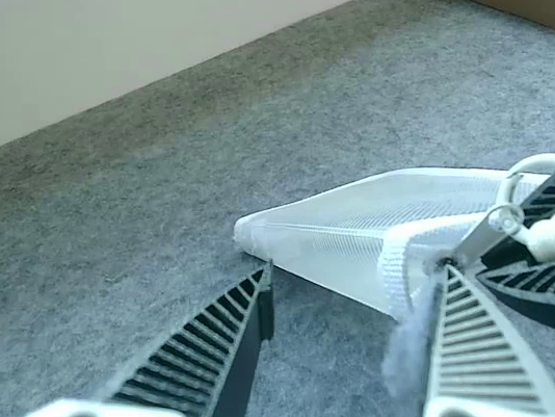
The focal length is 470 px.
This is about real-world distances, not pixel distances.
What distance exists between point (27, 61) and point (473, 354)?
47.4cm

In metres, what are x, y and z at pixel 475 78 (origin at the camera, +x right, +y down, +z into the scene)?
(0.185, -0.122, 0.437)

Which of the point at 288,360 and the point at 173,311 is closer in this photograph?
the point at 288,360

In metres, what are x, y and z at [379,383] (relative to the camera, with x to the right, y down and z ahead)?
(0.055, 0.094, 0.254)

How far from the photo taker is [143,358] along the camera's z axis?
0.305 feet

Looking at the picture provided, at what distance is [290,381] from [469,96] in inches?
11.83

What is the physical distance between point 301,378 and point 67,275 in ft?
0.61

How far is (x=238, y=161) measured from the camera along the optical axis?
40.2cm

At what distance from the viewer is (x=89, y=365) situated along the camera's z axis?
0.29 metres

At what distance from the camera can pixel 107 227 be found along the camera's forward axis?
368 millimetres

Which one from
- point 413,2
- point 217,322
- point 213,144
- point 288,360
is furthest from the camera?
point 413,2

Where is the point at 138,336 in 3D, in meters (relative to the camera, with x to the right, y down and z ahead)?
(-0.086, 0.080, 0.296)

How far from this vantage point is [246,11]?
20.90 inches

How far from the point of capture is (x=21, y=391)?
0.925 ft

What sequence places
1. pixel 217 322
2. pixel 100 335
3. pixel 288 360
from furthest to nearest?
pixel 100 335
pixel 288 360
pixel 217 322

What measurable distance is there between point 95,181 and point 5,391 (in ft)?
0.60

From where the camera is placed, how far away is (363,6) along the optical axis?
577 millimetres

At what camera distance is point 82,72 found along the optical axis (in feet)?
1.55

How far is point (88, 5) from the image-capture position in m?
0.44

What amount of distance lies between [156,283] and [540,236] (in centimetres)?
25.9

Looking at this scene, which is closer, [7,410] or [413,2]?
[7,410]

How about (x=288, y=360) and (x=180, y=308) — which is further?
(x=180, y=308)

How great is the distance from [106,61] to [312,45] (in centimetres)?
22.0
